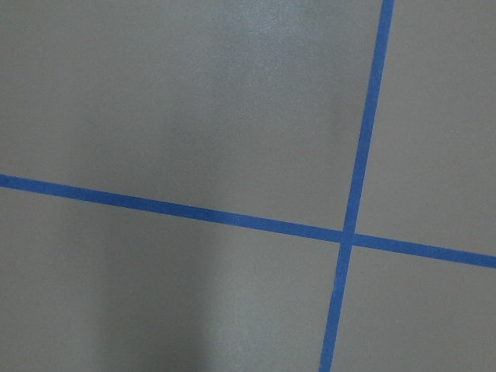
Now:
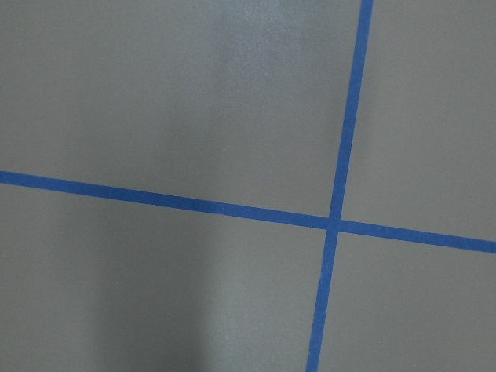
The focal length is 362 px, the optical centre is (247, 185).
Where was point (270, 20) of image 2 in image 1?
[288, 31]
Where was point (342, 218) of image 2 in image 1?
[356, 232]
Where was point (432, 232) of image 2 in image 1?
[445, 247]
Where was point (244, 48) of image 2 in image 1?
[262, 59]
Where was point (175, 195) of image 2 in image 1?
[189, 205]
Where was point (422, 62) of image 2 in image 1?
[439, 77]
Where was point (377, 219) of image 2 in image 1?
[391, 233]
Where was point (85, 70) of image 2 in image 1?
[102, 77]
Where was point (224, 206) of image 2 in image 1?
[239, 217]
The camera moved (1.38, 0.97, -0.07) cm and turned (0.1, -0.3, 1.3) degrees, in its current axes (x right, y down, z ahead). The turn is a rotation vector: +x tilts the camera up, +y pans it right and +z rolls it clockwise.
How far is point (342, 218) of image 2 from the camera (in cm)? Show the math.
In image 1: (356, 232)
Lens distortion: small
With the camera's turn undone = (356, 232) rotated by (-0.1, 0.3, -1.3) degrees = (359, 230)
Shift in x = 359 − 342 = 17 px
Pixels from centre = 359 − 247 = 112 px
Depth = (focal length × move right − pixels from centre × move ahead) ÷ shift = (362 × 1.38 − 112 × (-0.07)) ÷ 17 = (499.56 − (-7.84)) ÷ 17 = 507.4 ÷ 17 = 29.8 cm
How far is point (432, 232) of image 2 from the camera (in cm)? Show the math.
In image 1: (445, 247)
Lens distortion: small
With the camera's turn undone = (445, 247) rotated by (-0.1, 0.3, -1.3) degrees = (449, 243)
Shift in x = 449 − 432 = 17 px
Pixels from centre = 449 − 247 = 202 px
Depth = (focal length × move right − pixels from centre × move ahead) ÷ shift = (362 × 1.38 − 202 × (-0.07)) ÷ 17 = (499.56 − (-14.14)) ÷ 17 = 513.7 ÷ 17 = 30.2 cm
